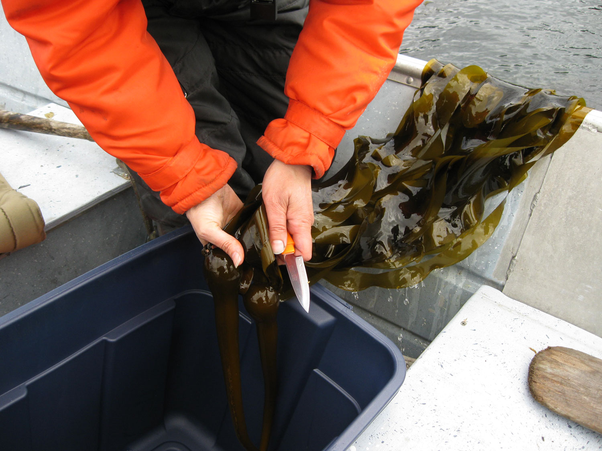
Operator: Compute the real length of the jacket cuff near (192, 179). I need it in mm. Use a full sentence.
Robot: The actual length of the jacket cuff near (192, 179) is close to 125 millimetres.
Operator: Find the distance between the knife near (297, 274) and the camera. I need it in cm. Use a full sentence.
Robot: Along the camera's viewing axis, the knife near (297, 274) is 82 centimetres out.
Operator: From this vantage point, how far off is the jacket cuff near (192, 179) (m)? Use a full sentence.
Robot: The camera is separated from the jacket cuff near (192, 179) by 0.83 metres.
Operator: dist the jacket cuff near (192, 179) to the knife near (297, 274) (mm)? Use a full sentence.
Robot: The vector from the jacket cuff near (192, 179) to the knife near (297, 274) has a length of 216 millimetres.
